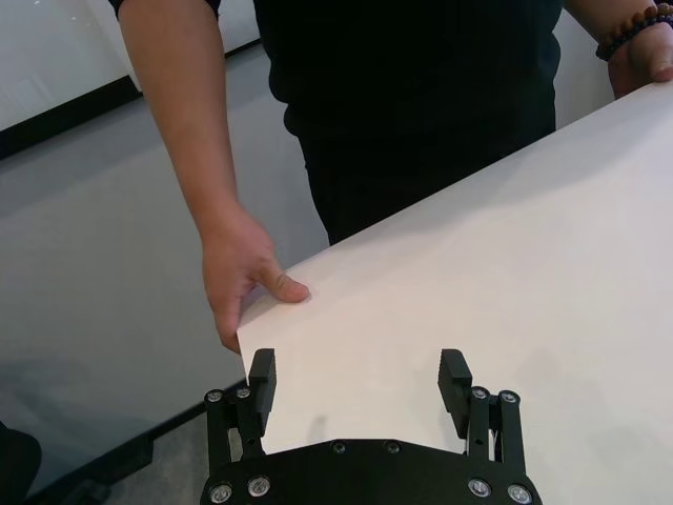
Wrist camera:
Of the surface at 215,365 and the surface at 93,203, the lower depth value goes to the surface at 93,203.
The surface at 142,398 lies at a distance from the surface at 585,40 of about one hundred ninety-four centimetres.
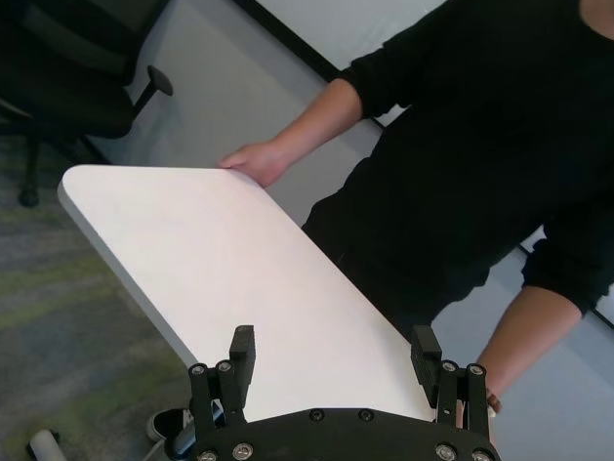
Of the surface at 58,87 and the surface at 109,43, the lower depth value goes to the surface at 58,87.
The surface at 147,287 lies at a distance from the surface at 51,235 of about one hundred twenty-three centimetres.
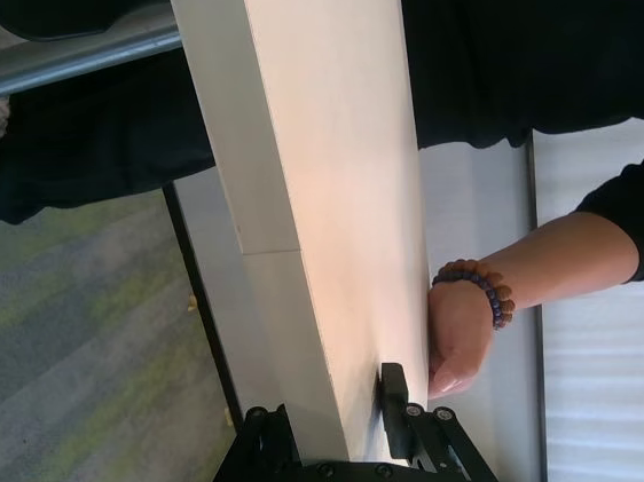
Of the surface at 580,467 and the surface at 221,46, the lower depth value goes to the surface at 221,46.
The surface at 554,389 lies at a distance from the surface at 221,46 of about one hundred thirty-nine centimetres.
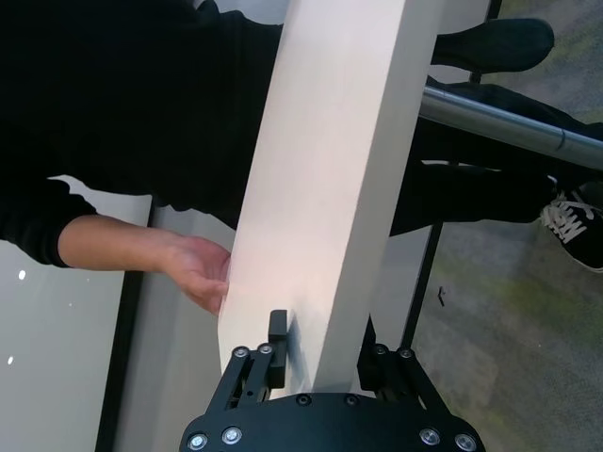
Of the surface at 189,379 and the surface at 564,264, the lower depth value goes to the surface at 564,264.
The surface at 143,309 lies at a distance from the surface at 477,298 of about one hundred two centimetres.
